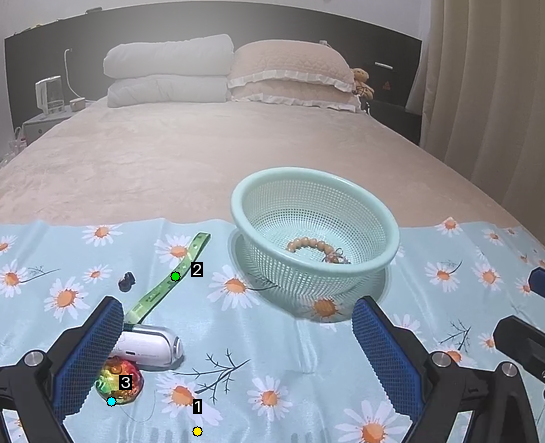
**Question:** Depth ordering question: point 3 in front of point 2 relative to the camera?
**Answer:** yes

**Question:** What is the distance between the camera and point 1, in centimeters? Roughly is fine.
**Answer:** 18 centimetres

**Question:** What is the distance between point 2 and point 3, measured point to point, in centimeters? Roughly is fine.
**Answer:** 16 centimetres

